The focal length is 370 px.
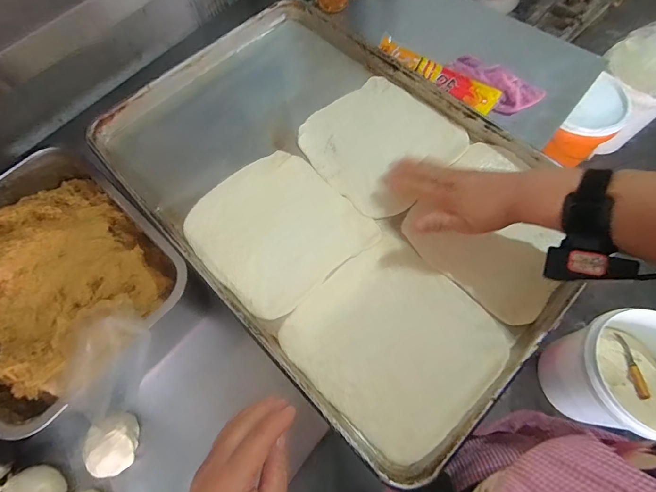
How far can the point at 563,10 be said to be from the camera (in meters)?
1.53

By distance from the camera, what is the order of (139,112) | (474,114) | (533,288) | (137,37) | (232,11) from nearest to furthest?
(533,288) < (474,114) < (139,112) < (137,37) < (232,11)

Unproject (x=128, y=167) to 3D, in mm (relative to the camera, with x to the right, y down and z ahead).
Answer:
(-278, -111, 516)

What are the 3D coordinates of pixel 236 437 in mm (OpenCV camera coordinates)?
(-71, 147, 291)

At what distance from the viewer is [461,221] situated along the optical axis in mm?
372

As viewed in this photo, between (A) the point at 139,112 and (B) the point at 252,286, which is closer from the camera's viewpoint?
(B) the point at 252,286

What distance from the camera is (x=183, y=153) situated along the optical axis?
0.53 meters

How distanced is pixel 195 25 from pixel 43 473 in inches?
36.21

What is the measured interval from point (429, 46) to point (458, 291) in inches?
27.44

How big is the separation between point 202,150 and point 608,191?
0.48 meters

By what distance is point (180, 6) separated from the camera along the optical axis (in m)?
0.83

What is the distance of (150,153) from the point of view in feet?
1.73

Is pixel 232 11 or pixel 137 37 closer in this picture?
pixel 137 37

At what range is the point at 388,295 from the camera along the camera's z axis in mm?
426

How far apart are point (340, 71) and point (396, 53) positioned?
0.852 ft

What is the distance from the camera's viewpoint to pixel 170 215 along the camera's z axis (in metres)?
0.48

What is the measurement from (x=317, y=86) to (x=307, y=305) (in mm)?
341

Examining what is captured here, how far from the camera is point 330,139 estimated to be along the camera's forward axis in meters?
0.51

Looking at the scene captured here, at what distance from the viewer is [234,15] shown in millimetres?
964

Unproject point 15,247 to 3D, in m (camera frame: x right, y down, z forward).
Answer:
(-0.404, 0.002, 0.484)

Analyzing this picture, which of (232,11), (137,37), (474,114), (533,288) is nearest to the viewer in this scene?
(533,288)

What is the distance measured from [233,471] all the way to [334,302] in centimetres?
19.6
